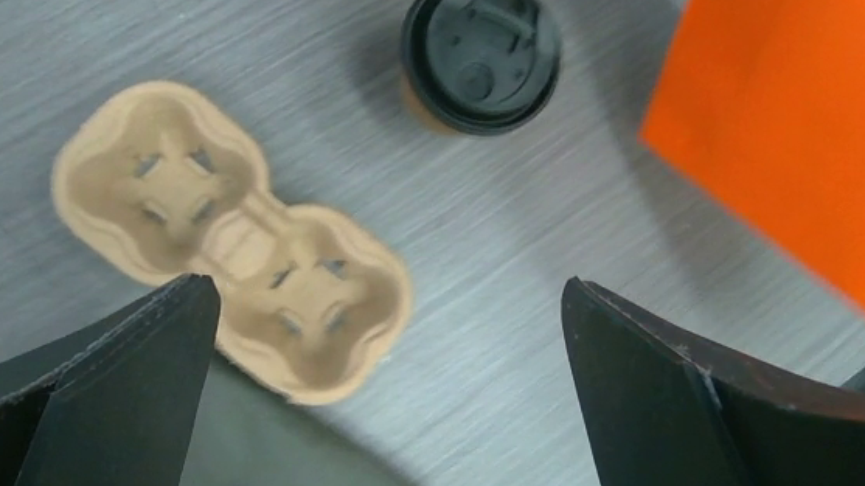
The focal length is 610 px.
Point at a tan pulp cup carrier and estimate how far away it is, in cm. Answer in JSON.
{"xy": [160, 182], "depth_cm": 38.3}
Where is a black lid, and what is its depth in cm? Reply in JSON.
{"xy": [482, 42], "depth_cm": 31.7}
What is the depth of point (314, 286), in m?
0.397
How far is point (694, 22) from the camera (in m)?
0.358
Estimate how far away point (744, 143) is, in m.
0.361
